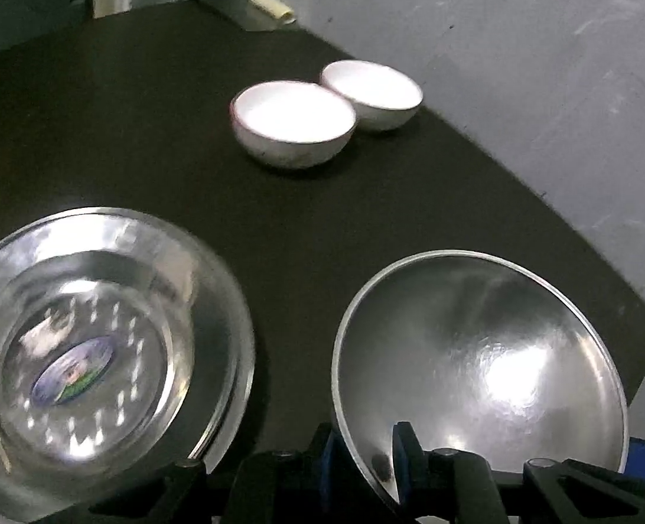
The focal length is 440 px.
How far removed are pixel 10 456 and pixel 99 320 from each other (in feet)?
0.25

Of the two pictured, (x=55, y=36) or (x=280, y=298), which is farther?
(x=55, y=36)

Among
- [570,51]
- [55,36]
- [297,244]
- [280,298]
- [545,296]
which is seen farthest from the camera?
[55,36]

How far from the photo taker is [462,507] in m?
0.07

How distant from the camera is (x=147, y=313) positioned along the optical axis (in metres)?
0.19

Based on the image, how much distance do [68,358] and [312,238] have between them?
150mm

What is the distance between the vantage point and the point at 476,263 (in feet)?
0.59

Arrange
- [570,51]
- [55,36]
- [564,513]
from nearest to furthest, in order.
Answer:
[564,513]
[570,51]
[55,36]

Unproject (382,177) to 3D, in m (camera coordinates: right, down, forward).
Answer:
(0.043, -0.062, 0.316)

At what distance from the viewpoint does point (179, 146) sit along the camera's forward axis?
29.8 cm

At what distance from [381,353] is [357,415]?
0.088 feet

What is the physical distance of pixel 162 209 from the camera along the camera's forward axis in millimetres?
253

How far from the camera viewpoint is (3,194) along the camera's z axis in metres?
0.24

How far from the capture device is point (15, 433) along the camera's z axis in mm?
142

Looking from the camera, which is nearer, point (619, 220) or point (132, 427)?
point (132, 427)

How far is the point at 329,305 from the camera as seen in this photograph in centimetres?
23.0

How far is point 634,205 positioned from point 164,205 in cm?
34.9

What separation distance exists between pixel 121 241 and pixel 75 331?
0.05 m

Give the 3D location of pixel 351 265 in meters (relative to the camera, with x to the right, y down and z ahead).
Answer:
(0.017, 0.002, 0.251)

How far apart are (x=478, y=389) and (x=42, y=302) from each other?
0.20 metres

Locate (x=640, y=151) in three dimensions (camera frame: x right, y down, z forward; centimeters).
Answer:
(24.4, -9.8, 27.4)

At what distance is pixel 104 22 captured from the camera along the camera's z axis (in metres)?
0.46
